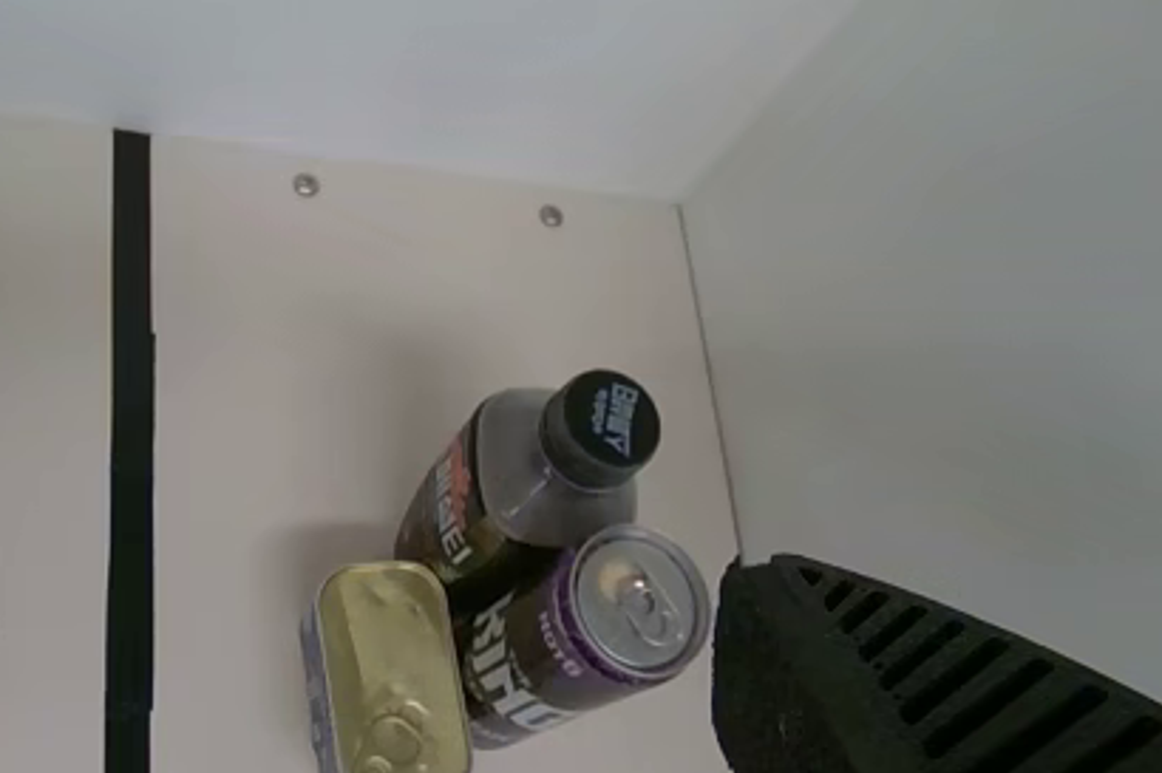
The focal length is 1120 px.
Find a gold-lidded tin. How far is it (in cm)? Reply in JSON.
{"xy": [381, 675], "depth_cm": 45.2}
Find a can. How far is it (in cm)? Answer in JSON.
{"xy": [616, 621], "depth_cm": 37.7}
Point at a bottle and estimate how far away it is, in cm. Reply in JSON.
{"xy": [539, 471], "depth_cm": 40.4}
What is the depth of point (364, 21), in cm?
50.5
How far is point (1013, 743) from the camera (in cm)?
8.0
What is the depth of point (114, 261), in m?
0.531
